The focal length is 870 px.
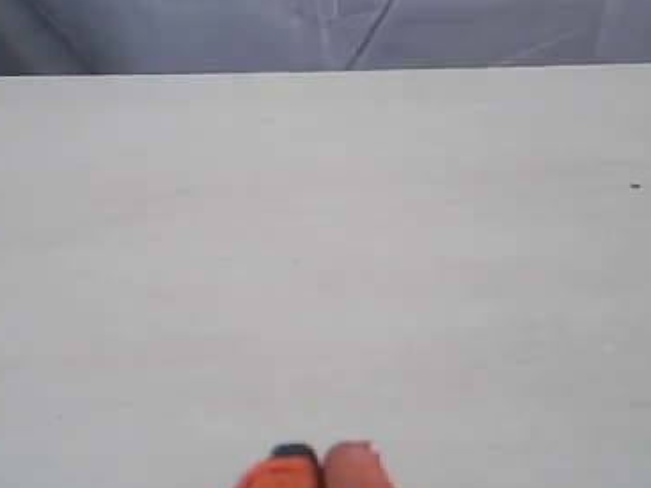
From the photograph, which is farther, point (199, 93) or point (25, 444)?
point (199, 93)

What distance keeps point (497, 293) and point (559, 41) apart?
45.6cm

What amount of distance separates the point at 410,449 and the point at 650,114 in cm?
39.0

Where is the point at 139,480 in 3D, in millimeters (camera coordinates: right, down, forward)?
(-73, 92, 337)

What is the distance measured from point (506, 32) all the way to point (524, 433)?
1.772 ft

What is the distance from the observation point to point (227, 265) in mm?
461

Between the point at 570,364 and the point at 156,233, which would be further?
the point at 156,233

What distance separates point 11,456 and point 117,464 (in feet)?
0.141

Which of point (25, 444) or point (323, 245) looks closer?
point (25, 444)

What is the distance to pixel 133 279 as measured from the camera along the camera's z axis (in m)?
0.448

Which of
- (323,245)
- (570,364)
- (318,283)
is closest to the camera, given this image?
(570,364)

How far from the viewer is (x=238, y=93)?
655 mm

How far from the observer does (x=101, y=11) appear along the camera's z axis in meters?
0.837

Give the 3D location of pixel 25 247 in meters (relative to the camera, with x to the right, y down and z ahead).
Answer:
(-0.162, 0.002, 0.471)

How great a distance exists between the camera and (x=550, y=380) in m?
0.392

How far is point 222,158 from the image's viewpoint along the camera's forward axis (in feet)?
1.849

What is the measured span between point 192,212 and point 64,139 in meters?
0.131

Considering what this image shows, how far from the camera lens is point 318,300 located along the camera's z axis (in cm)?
43.8

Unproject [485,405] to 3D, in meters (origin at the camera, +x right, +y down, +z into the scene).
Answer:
(0.069, 0.070, 0.377)

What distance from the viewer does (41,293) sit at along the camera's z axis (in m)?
0.436

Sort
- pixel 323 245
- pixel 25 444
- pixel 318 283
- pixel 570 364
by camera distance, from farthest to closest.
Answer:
pixel 323 245
pixel 318 283
pixel 570 364
pixel 25 444

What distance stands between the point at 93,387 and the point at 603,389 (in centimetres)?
22.6

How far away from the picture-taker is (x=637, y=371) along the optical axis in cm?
39.9
